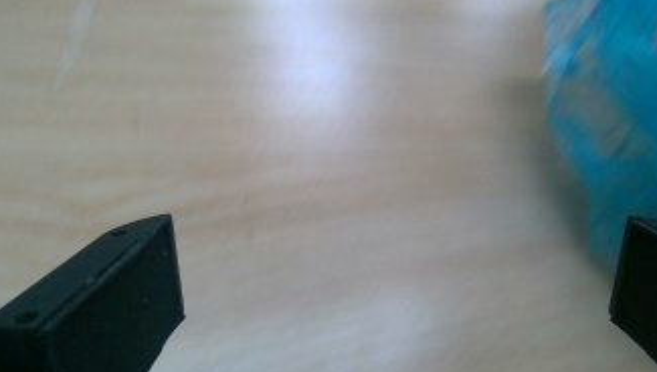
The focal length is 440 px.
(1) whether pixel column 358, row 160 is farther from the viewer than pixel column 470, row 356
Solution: yes
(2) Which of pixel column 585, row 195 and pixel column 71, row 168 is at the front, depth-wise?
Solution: pixel column 71, row 168
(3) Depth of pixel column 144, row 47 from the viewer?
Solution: approximately 23.6 cm
